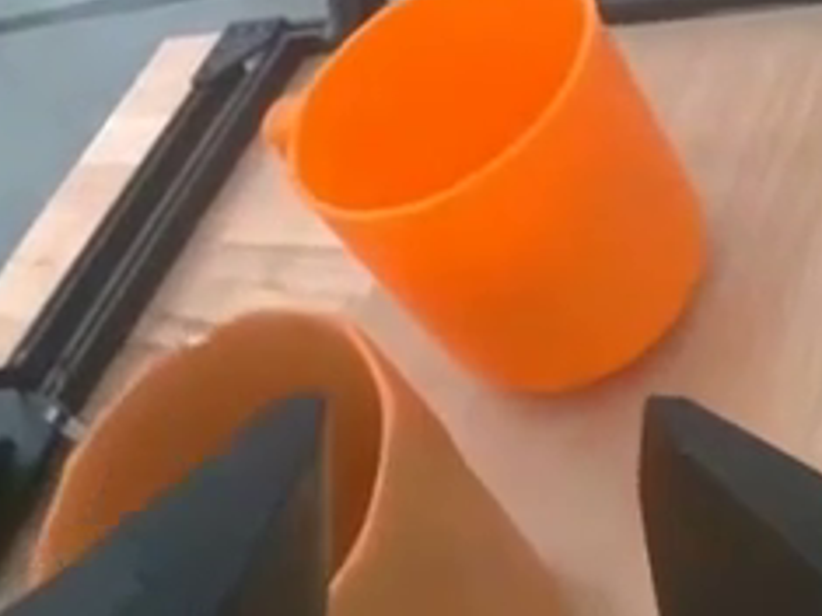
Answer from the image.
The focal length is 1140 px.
Ignore everything else; how wide is the orange mug at (501, 173)? Measure in cm. Just the number.
8.4
Need to know how long the orange mug at (501, 173) is before moving on. Measure in cm. Just the number.
12.0
Please report the distance between the lens and the orange mug at (501, 173). Measure in cm. Just the number.
25.6
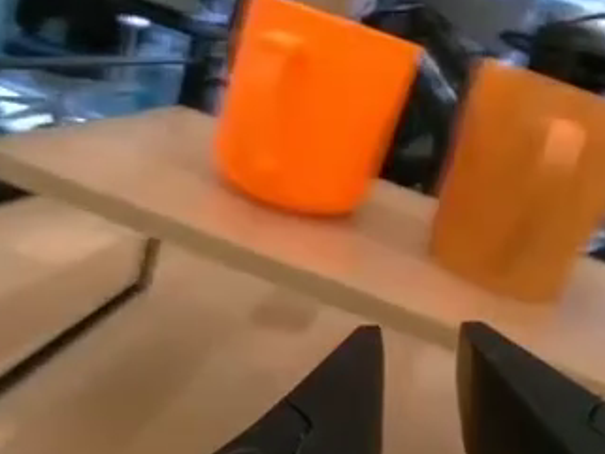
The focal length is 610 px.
Please report the distance between the lens and the orange mug at (310, 106). Measure in cm. Just the number.
26.0
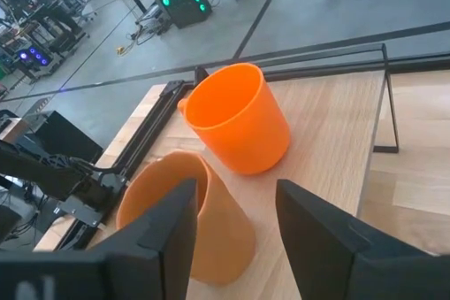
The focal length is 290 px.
Please report the distance between the lens and the brown mug at (225, 236). Measure in cm. Just the number.
21.8
